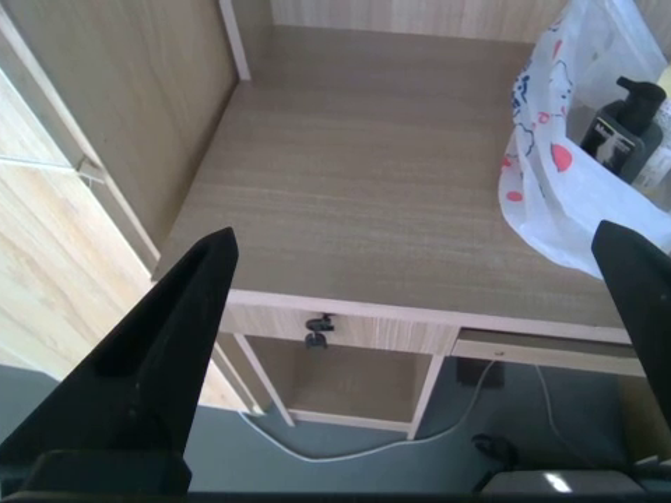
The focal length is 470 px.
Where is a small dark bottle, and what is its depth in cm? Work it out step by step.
Pixel: (624, 137)
Endpoints: (602, 109), (659, 144)
Apparent span = √((659 − 602)² + (144 − 109)²) = 67 px
Actual span ≈ 6.4 cm
Distance = focal length × actual span / apparent span = 470 × 6.4 / 67 = 44.9 cm
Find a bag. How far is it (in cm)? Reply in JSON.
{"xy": [561, 193], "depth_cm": 43.9}
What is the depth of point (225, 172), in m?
0.532
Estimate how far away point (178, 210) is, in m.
0.538
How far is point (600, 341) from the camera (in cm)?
52.1
